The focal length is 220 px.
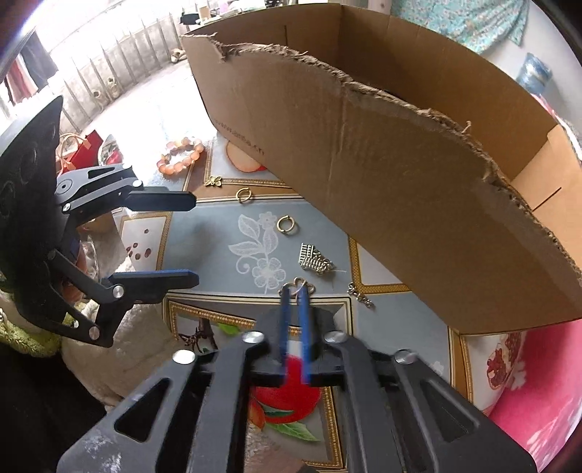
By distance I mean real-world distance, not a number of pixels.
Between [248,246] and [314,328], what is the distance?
0.083m

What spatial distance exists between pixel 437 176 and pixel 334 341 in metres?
0.070

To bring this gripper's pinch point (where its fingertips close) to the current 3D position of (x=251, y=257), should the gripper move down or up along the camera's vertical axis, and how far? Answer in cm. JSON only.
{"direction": "up", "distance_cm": 2.5}

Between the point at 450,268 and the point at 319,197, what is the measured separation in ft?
0.296

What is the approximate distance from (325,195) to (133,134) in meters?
0.282

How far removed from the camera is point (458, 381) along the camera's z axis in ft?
0.342

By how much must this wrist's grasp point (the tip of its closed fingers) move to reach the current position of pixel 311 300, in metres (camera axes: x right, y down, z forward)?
(0.008, 0.002, 0.007)

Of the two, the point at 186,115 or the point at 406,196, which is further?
the point at 186,115

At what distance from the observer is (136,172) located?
18.9 centimetres

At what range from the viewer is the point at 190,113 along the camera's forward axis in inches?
8.78

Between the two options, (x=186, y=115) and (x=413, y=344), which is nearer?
(x=413, y=344)

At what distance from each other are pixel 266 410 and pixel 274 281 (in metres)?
0.086

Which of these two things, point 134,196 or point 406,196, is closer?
point 406,196

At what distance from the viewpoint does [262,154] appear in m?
0.160

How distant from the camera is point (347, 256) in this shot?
0.147 m

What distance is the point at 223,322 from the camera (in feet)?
0.431

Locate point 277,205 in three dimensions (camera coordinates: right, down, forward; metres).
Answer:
(-0.015, -0.025, 0.164)

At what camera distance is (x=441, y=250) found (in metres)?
0.086

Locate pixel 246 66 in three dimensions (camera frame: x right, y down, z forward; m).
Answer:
(-0.026, -0.089, 0.087)

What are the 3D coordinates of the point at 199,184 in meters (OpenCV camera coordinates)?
(-0.084, -0.047, 0.176)

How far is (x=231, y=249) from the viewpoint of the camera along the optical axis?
0.498 ft

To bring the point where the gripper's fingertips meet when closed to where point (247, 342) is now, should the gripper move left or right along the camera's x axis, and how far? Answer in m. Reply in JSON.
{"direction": "left", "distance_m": 0.019}

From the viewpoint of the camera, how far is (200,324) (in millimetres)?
131

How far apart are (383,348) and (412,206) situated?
0.299ft

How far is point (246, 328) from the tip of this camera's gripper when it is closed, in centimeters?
3.9

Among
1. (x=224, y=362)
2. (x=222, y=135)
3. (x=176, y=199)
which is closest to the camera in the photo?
(x=224, y=362)

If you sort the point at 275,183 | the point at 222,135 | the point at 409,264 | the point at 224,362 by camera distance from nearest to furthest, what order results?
the point at 224,362
the point at 409,264
the point at 275,183
the point at 222,135
